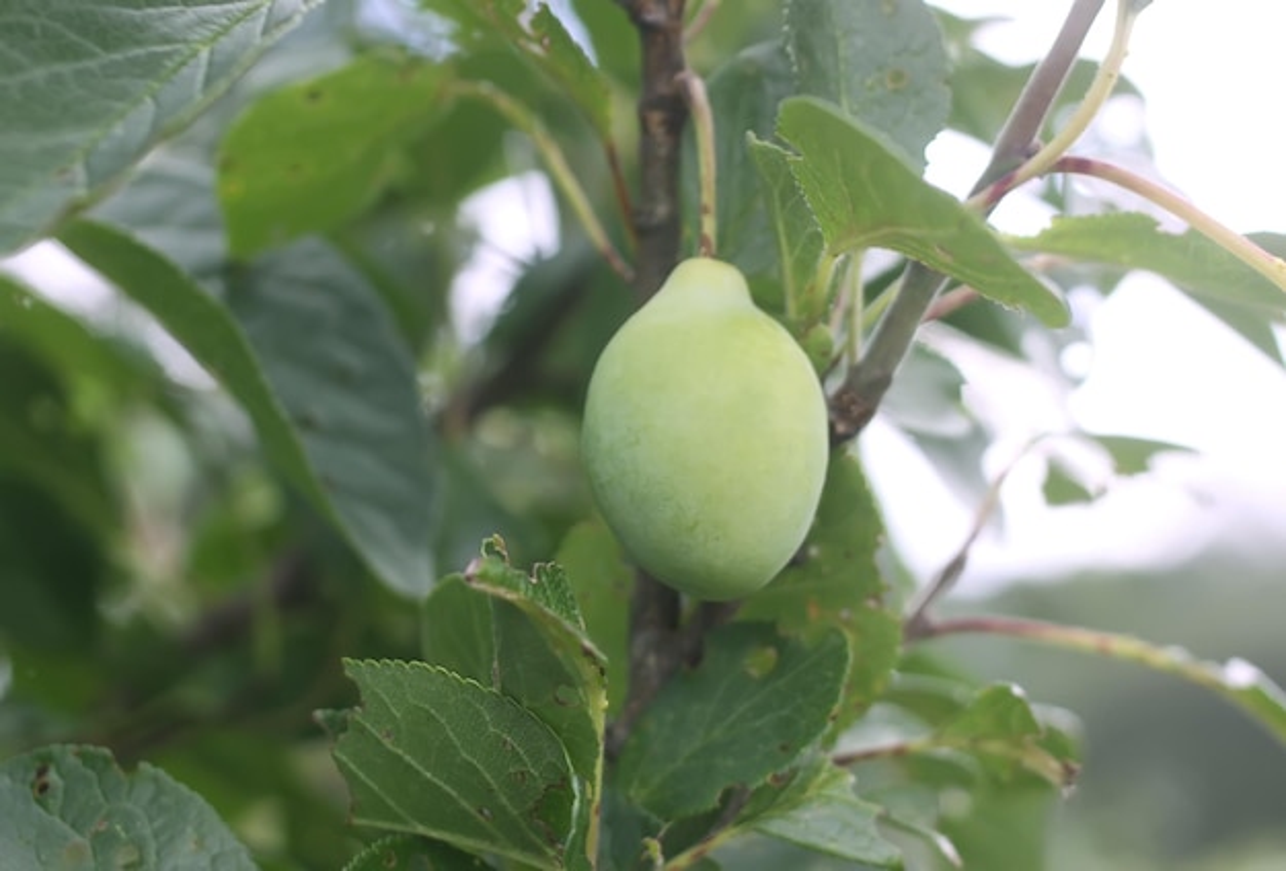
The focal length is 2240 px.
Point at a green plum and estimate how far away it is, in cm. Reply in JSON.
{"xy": [705, 438], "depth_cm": 23.8}
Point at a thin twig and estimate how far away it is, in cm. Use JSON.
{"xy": [964, 547], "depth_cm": 30.3}
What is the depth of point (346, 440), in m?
0.347
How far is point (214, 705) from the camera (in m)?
0.417
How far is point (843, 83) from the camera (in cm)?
26.1
